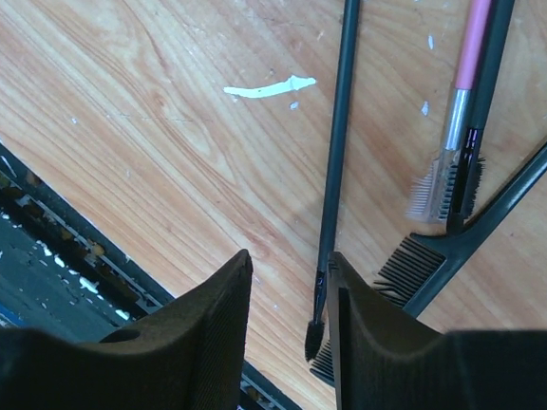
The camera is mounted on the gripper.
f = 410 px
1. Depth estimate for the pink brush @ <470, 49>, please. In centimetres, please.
roughly 12.2 centimetres
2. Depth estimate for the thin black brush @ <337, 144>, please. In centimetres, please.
roughly 14.7 centimetres
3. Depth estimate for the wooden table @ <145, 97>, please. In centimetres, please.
roughly 16.3 centimetres
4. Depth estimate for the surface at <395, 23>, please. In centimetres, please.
roughly 12.7 centimetres
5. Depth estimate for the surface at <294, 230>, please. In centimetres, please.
roughly 17.1 centimetres
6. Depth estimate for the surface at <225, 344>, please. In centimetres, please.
roughly 9.3 centimetres
